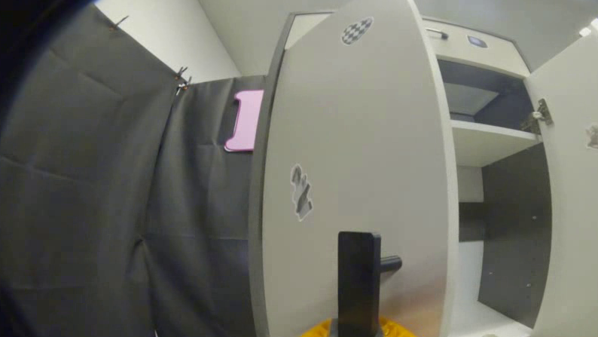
Report the depth value at the white shelves @ (489, 141). Tell me briefly.
Answer: Looks like 35.8 centimeters.
